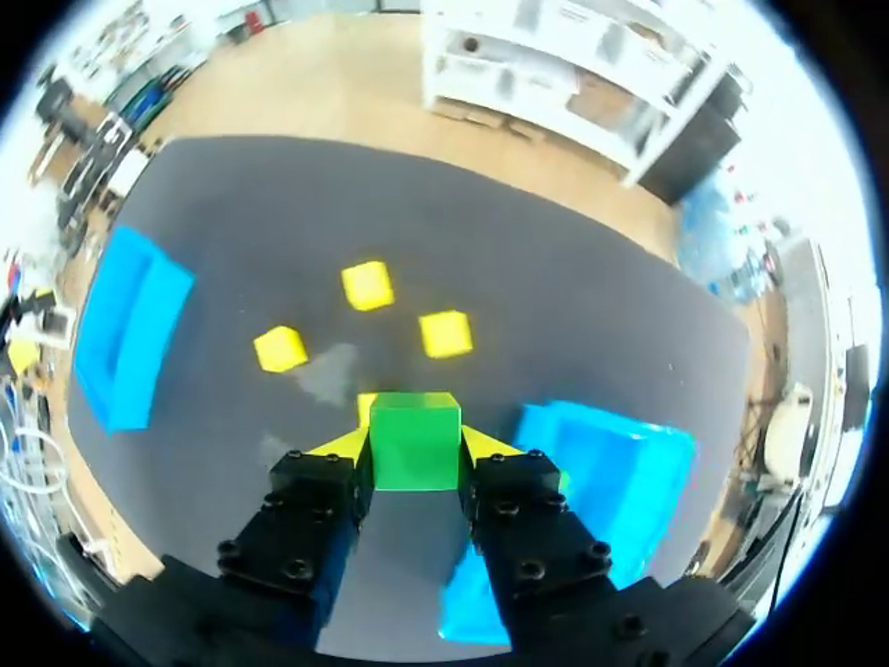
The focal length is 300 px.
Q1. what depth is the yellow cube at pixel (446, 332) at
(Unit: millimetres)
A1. It's about 224 mm away.

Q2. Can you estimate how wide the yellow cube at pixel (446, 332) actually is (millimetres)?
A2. I'd say 37 mm.

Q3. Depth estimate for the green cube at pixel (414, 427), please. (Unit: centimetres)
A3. Roughly 10.0 cm from the viewpoint.

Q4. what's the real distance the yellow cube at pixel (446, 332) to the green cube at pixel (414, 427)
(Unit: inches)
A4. 5.1 in

